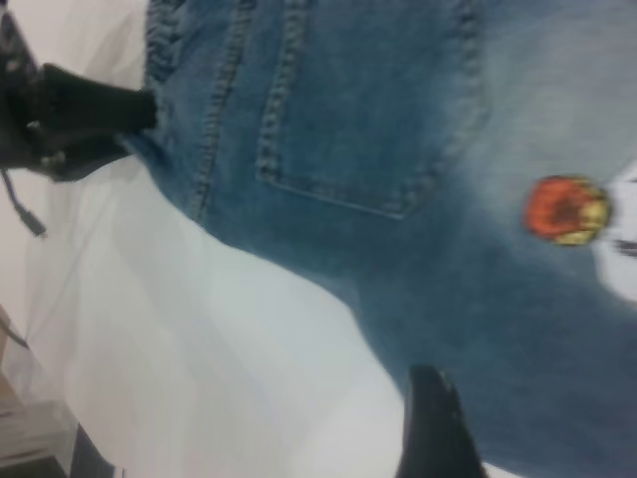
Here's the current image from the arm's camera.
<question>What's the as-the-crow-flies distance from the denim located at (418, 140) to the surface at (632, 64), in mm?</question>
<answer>They're about 83 mm apart.</answer>
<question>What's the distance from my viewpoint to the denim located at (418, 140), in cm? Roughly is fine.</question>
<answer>The denim located at (418, 140) sits about 25 cm away.</answer>
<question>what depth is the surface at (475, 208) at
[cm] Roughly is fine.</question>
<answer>That's 23 cm.</answer>
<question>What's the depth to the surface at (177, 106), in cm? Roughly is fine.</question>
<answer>It's about 36 cm away.</answer>
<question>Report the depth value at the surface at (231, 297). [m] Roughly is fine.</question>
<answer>I'd say 0.39 m.</answer>
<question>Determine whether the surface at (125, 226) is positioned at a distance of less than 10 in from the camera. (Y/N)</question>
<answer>N.</answer>
